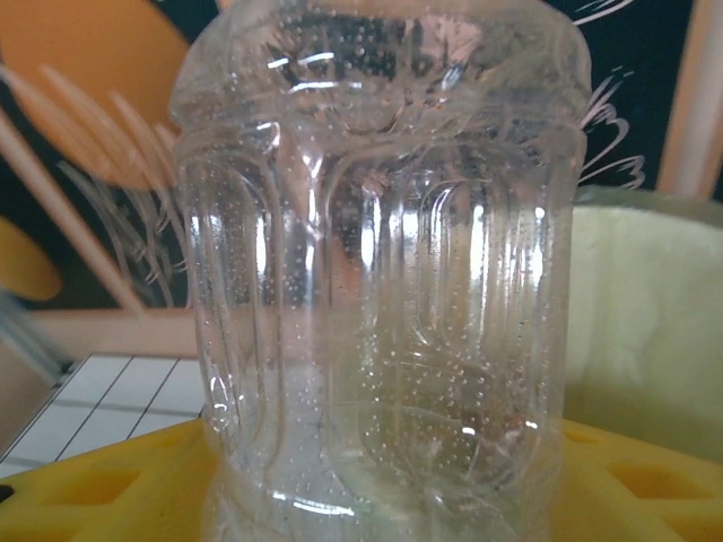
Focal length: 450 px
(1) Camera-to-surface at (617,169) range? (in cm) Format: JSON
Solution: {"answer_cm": 39.2}
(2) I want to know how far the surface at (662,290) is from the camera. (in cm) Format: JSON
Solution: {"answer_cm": 31.8}
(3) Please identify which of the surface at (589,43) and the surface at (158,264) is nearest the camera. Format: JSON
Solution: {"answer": "surface at (589,43)"}
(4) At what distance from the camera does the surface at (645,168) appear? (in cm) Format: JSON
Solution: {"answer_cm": 38.6}
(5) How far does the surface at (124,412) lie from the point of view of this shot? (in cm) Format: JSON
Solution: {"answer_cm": 68.2}
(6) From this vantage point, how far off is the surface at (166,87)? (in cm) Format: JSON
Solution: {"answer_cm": 42.9}
